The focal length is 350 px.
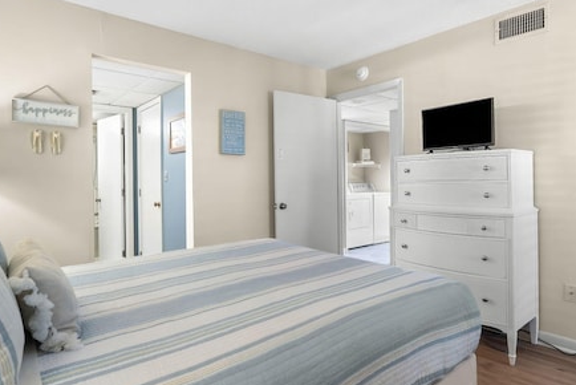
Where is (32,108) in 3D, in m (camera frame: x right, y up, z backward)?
(-1.76, 0.58, -2.37)

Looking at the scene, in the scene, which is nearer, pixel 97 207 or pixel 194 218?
pixel 194 218

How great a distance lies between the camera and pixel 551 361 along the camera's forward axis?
2248 mm

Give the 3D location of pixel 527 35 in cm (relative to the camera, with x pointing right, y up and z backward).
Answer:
(176, 116, -252)

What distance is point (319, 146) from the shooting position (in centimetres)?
392

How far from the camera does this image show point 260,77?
3600 millimetres

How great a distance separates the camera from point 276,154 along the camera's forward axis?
3590 mm

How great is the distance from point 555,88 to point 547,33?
396 millimetres

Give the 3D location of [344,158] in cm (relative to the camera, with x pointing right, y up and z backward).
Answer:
(69, 42, -420)

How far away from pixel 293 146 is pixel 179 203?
1436mm

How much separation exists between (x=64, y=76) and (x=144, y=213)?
255 centimetres

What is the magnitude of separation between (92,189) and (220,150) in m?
1.15

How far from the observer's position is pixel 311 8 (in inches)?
103

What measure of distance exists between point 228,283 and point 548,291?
234 centimetres

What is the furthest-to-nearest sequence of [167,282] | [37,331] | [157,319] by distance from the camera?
1. [167,282]
2. [157,319]
3. [37,331]

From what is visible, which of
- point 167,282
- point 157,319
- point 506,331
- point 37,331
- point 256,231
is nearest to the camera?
point 37,331

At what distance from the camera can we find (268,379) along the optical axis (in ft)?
2.78

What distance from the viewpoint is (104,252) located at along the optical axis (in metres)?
5.22

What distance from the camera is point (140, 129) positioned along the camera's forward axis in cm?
495

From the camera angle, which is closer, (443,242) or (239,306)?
(239,306)

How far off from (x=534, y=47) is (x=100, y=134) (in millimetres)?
5561

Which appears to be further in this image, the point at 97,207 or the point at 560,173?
the point at 97,207

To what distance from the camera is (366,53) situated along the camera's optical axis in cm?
358
